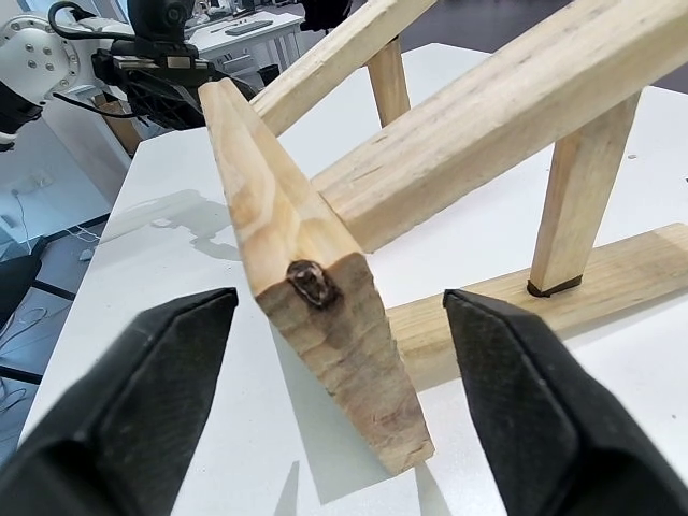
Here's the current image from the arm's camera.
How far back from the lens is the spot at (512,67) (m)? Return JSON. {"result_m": 0.095}
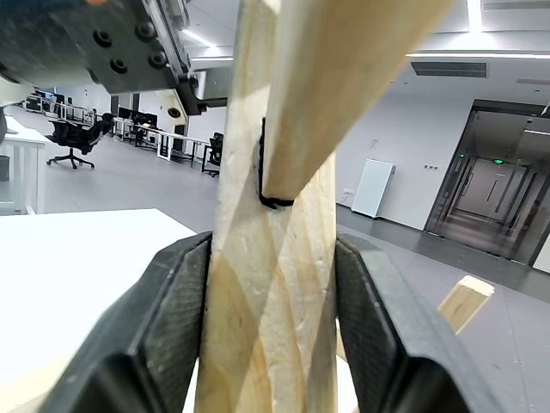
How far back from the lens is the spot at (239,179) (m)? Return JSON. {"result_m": 0.087}
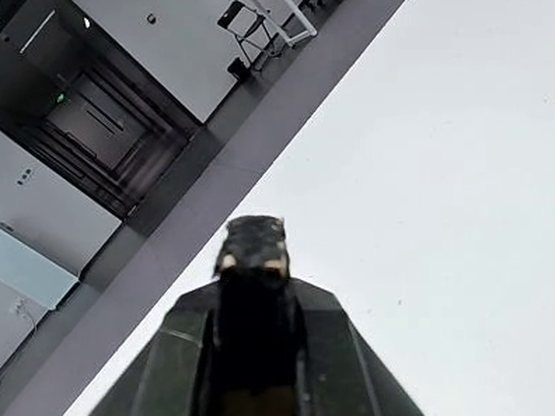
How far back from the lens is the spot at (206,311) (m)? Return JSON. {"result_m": 0.080}
